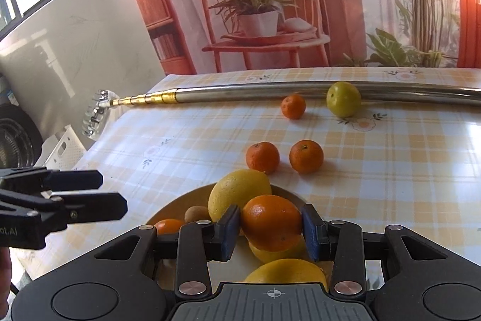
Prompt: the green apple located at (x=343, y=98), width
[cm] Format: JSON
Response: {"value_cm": 5.0}

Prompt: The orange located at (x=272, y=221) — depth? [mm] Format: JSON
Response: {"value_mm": 123}

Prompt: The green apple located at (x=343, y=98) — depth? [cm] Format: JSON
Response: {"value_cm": 32.8}

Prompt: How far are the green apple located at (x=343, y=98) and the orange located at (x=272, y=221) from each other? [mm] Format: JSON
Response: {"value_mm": 246}

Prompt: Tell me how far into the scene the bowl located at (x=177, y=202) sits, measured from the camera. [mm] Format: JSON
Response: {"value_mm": 260}

